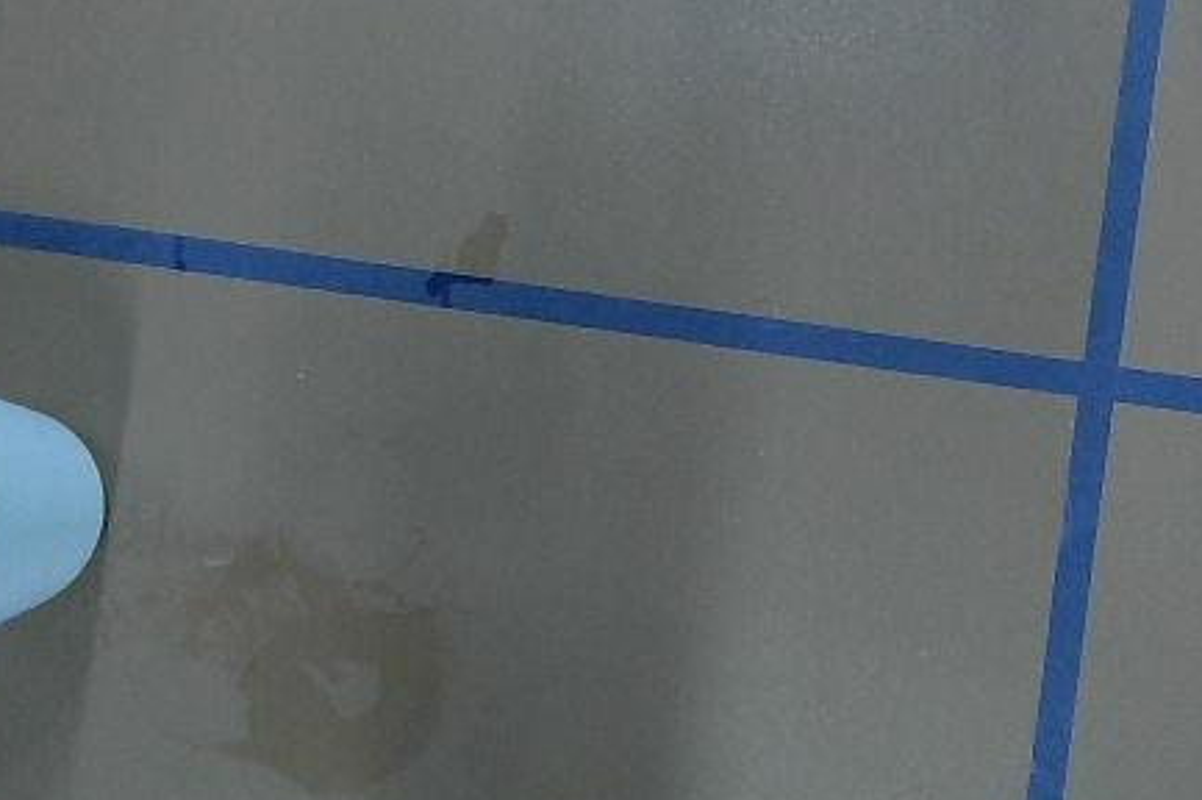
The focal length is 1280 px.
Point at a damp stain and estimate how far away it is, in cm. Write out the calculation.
Position in the image: (340, 662)
Opposite edges: (184, 619), (435, 726)
Size in pixels = sqrt((435 - 184)**2 + (726 - 619)**2) = 273 px
Actual size ~ 7.8 cm
Depth = focal length * actual size / size in pixels = 1280 * 7.8 / 273 = 36.6 cm
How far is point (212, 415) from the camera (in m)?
0.368
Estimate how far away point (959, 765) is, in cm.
35.7
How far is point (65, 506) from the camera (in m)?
0.341
